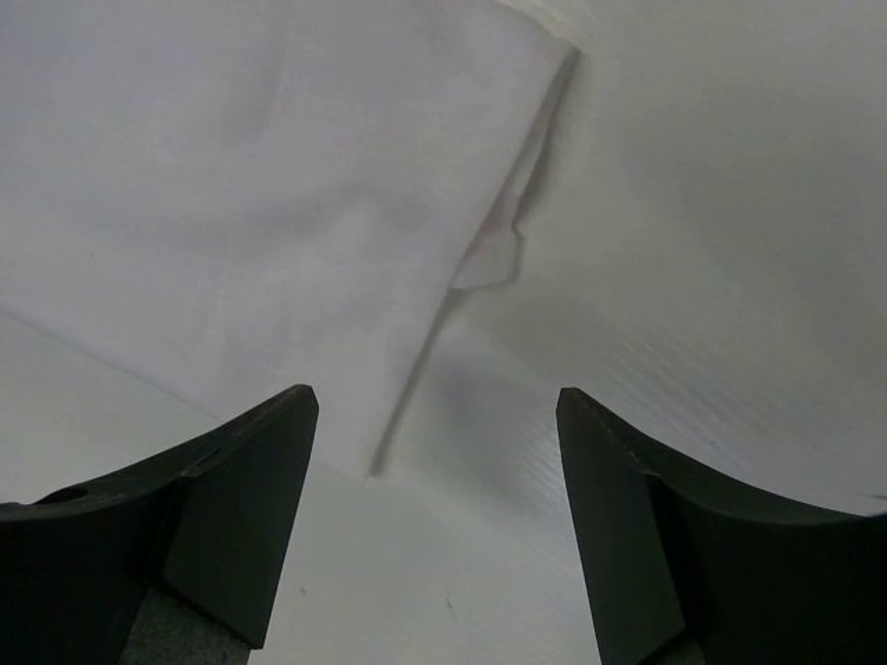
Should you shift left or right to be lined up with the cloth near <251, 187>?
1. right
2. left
2. left

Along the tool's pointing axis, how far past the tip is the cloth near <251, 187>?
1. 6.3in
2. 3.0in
2. 3.0in

